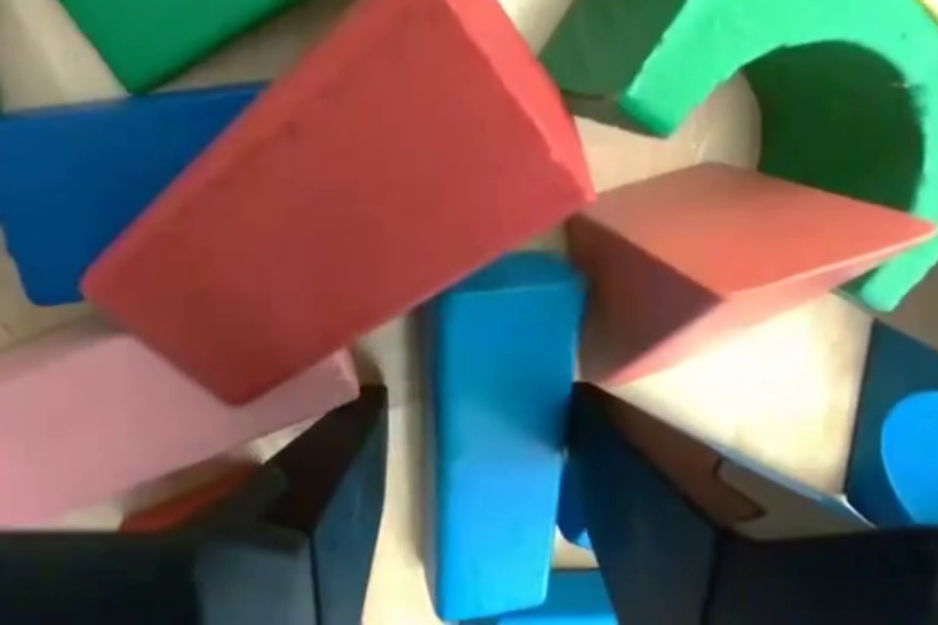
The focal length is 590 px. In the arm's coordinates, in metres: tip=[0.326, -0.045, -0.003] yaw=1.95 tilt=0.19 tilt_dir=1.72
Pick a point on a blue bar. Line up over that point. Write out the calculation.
Blue bar: pixel (496, 438)
Going straight down, the gripper lands at: (475, 402)
Gap right in the picture ≈ 0.001 m
Gap up in the picture ≈ -0.002 m
Picture right, in the arm's axes = (cos(yaw), sin(yaw)) = (cos(1.95), sin(1.95)) = (-0.370, 0.929)
Picture up, in the arm's axes = (-sin(yaw), cos(yaw)) = (-0.929, -0.370)
Move = gap right * picture right + gap up * picture up = 0.001 * (-0.370, 0.929) + (-0.002) * (-0.929, -0.370) = (0.001, 0.002) m
New position = tip + move = (0.326, -0.045) + (0.001, 0.002) = (0.327, -0.043) m
Distance to move = sqrt(0.001^2 + 0.002^2) = 0.002 m
Already lined up (within 0.02 m)? 0.002 < 0.02, so yes
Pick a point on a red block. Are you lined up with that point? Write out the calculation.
Red block: pixel (344, 210)
Going straight down, the gripper lands at: (475, 402)
Gap right in the picture ≈ -0.024 m
Gap up in the picture ≈ 0.044 m
Picture right, in the arm's axes = (cos(yaw), sin(yaw)) = (cos(1.95), sin(1.95)) = (-0.370, 0.929)
Picture up, in the arm's axes = (-sin(yaw), cos(yaw)) = (-0.929, -0.370)
Move = gap right * picture right + gap up * picture up = -0.024 * (-0.370, 0.929) + 0.044 * (-0.929, -0.370) = (-0.032, -0.039) m
New position = tip + move = (0.326, -0.045) + (-0.032, -0.039) = (0.294, -0.084) m
Distance to move = sqrt((-0.032)^2 + (-0.039)^2) = 0.050 m
Lined up (within 0.02 m)? 0.050 >= 0.02, so no
